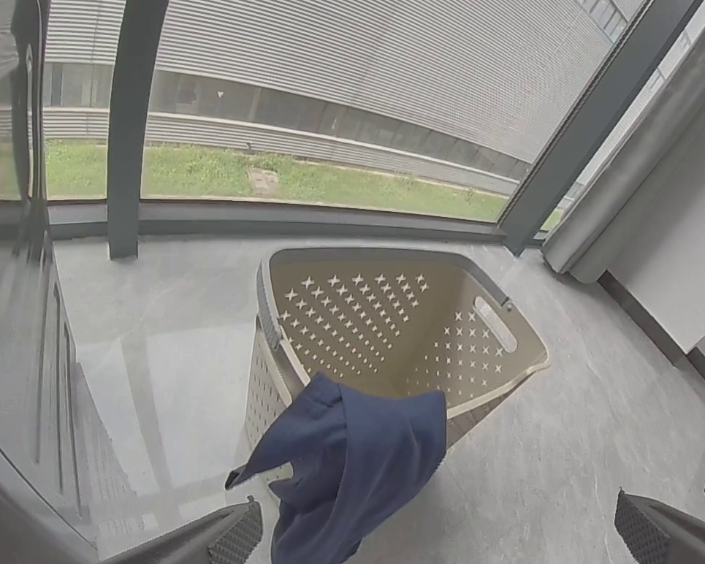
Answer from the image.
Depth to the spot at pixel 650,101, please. Depth: 117.8 centimeters.
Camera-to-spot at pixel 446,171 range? Somewhere near 133.1 centimeters.
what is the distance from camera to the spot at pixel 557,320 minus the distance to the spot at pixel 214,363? by 60.5 centimeters
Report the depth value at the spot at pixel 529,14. I'd estimate 95.3 centimeters.
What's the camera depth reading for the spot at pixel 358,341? 67.9 centimeters or so.
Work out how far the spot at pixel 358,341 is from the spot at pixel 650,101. Just about 155.3 centimeters.
